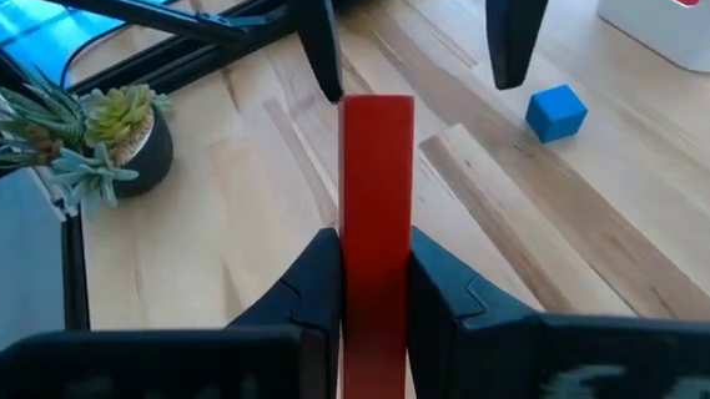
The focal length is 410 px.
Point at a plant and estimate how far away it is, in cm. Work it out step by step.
Location: (87, 175)
Opposite edges: (67, 202), (107, 155)
Apparent span = √((107 − 67)² + (202 − 155)²) = 62 px
Real span ≈ 4.8 cm
Depth = focal length × real span ÷ apparent span = 410 × 4.8 ÷ 62 = 31.7 cm
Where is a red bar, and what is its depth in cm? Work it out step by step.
Location: (376, 116)
Opposite edges: (342, 246), (408, 246)
Apparent span = 408 − 342 = 66 px
Real span ≈ 1.5 cm
Depth = focal length × real span ÷ apparent span = 410 × 1.5 ÷ 66 = 9.3 cm
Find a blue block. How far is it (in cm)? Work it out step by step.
Location: (557, 110)
Opposite edges: (549, 90), (563, 136)
Apparent span = √((563 − 549)² + (136 − 90)²) = 48 px
Real span ≈ 3.8 cm
Depth = focal length × real span ÷ apparent span = 410 × 3.8 ÷ 48 = 32.5 cm
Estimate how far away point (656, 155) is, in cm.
30.5
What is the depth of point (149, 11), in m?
0.40
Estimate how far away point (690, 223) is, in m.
0.27
